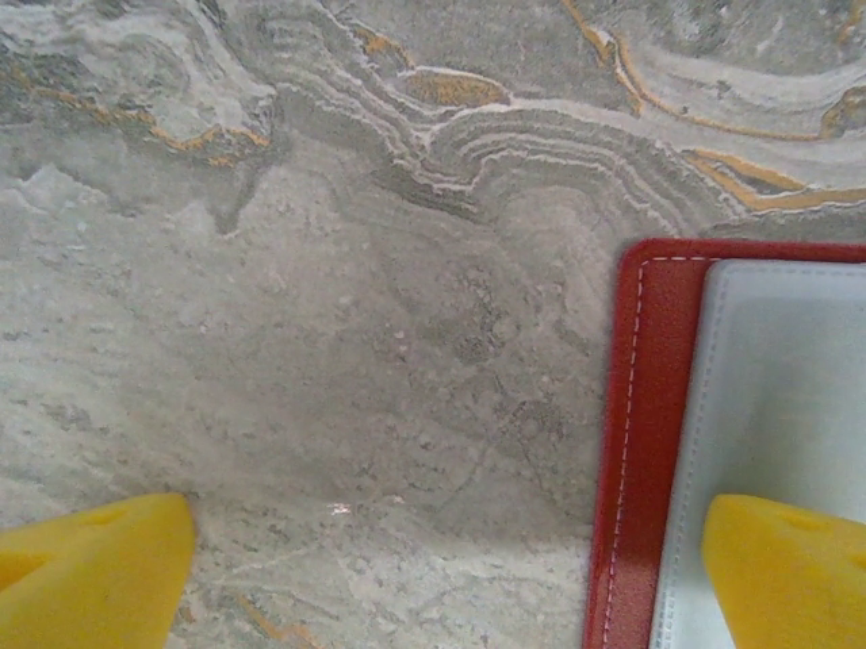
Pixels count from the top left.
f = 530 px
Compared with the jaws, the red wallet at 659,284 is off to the right.
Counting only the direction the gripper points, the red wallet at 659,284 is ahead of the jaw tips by 0.016 meters.
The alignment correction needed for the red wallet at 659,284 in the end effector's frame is 0.036 meters right and 0.039 meters up.
